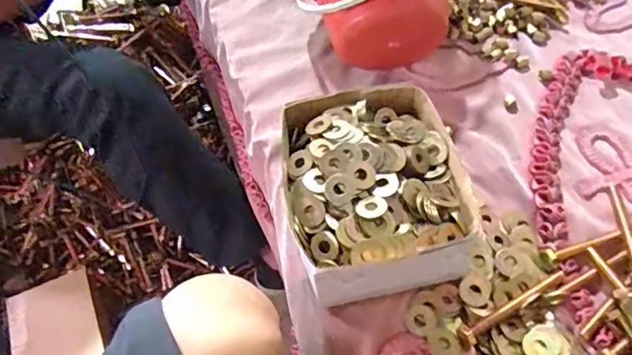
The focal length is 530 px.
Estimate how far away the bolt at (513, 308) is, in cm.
42.5
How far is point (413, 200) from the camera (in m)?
0.429
